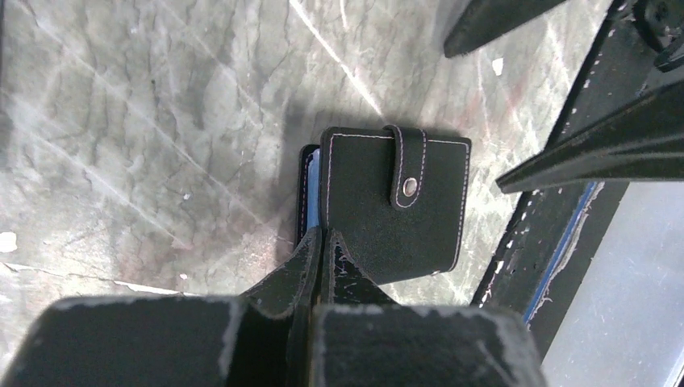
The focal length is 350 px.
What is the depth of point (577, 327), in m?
0.33
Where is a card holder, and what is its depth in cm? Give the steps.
Pixel: (393, 168)
Edges: (393, 282), (395, 126)
Size in the image = sqrt((395 - 393)^2 + (282 - 126)^2) = 156 px
Real size ≈ 7.9 cm
Depth = focal length * real size / size in the image = 350 * 7.9 / 156 = 17.7 cm
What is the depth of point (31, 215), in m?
0.12
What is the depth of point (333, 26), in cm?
15.4
